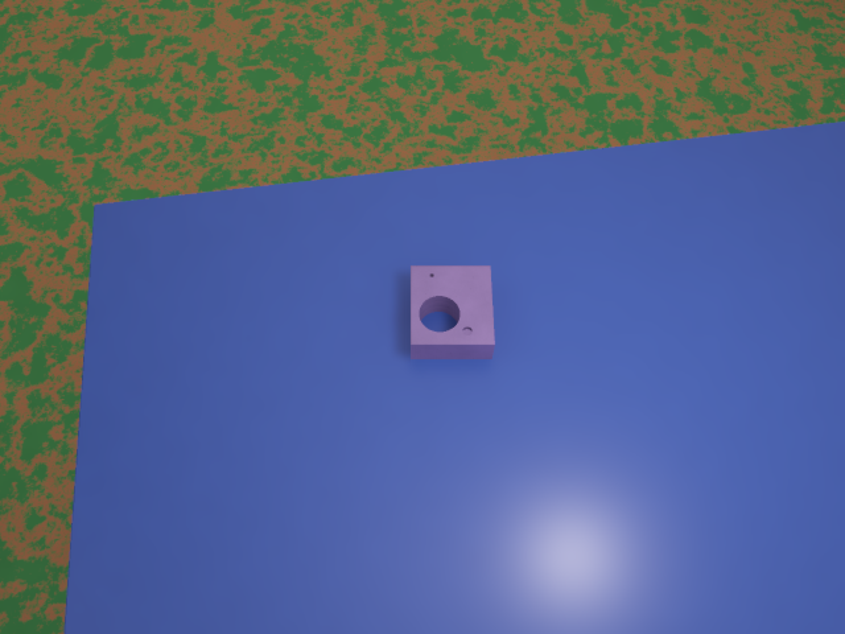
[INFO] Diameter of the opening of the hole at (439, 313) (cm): 4.6
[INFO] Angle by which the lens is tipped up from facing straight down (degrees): 29
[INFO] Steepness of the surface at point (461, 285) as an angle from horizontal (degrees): 0
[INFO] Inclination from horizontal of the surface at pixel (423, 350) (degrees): 88
